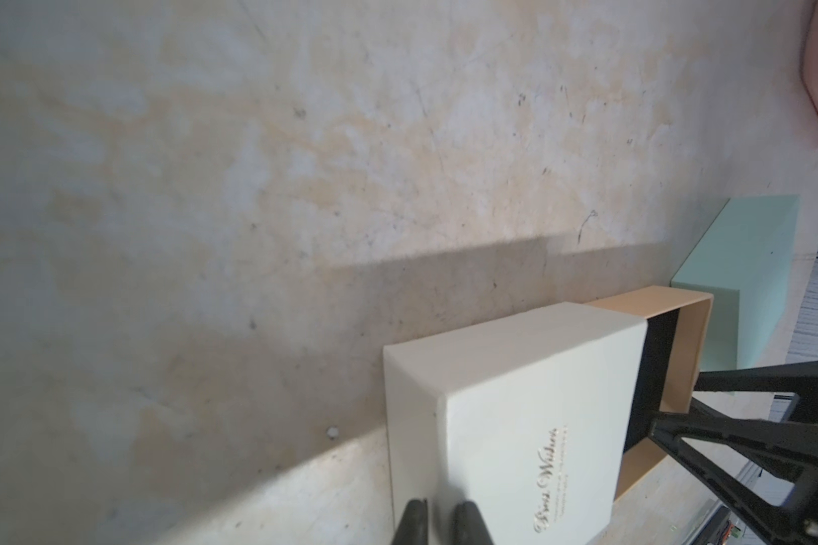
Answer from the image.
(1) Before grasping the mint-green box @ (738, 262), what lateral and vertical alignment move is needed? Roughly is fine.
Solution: Correction is 180 millimeters right and 27 millimeters up.
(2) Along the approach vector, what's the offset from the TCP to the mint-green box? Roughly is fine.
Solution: 127 millimeters or so.
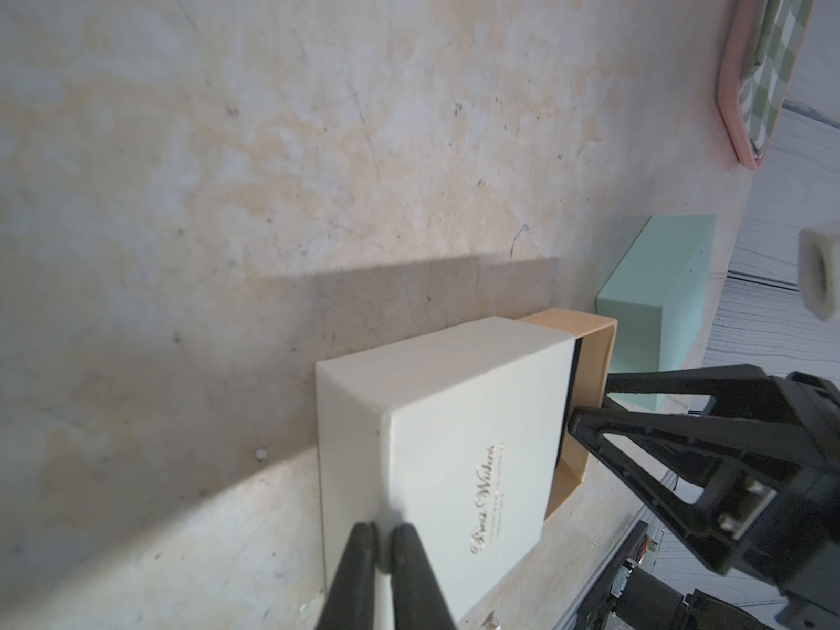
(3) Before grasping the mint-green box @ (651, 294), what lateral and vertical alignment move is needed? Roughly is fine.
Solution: Correction is 162 millimeters right and 15 millimeters up.
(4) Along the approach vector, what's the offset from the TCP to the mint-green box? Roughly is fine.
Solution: 130 millimeters or so.
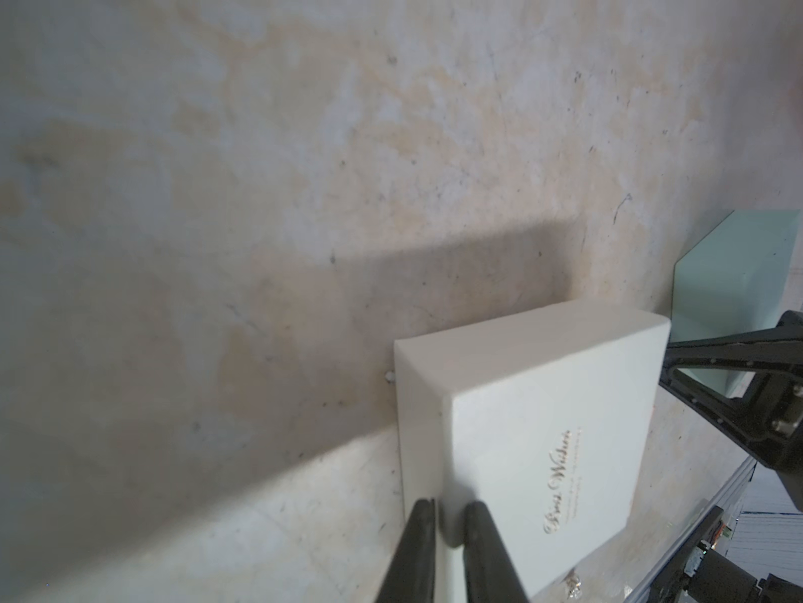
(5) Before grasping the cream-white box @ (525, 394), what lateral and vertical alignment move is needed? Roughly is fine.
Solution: Correction is 23 millimeters right and 32 millimeters up.
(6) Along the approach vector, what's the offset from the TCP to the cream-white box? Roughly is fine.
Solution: 8 millimeters or so.
